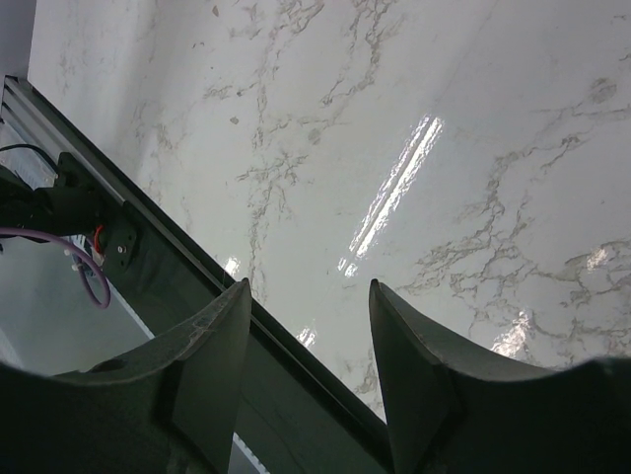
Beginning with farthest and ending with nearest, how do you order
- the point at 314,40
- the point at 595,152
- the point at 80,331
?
the point at 80,331 > the point at 314,40 > the point at 595,152

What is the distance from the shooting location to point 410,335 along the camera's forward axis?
3.65 inches

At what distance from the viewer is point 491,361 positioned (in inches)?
2.94

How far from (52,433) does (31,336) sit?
0.815 meters

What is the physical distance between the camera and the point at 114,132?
47.7cm

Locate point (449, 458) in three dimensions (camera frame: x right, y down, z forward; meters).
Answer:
(0.024, 0.040, 0.069)

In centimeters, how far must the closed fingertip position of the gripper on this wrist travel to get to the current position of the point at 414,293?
16.5

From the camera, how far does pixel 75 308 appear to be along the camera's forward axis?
581mm

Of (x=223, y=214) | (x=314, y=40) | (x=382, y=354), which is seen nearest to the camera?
(x=382, y=354)

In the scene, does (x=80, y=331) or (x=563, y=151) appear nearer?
(x=563, y=151)

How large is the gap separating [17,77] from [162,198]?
416mm

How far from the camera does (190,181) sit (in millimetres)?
412

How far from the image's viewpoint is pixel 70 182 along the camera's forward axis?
20.84 inches

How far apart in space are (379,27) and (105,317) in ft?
1.643

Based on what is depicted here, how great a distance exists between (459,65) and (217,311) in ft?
0.768

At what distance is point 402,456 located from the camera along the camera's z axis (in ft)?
0.320

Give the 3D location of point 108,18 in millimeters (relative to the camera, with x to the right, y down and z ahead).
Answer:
(-244, -261, 454)

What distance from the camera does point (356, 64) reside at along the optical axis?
0.294 meters

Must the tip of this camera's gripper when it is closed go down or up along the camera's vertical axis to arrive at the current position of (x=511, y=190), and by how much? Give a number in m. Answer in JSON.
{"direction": "up", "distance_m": 0.052}

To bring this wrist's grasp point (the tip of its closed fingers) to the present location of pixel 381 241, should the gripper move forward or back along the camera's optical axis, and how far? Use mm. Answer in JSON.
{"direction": "forward", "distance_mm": 153}

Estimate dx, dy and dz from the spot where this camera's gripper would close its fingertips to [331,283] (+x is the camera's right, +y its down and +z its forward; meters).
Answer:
(0.017, 0.019, 0.183)

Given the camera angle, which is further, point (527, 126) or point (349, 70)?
point (349, 70)

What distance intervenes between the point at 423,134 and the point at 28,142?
62.9 cm

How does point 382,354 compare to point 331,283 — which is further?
point 331,283

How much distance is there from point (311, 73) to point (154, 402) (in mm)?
303

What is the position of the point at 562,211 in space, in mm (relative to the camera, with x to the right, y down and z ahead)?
(153, -16, 234)

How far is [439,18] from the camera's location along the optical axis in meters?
0.258
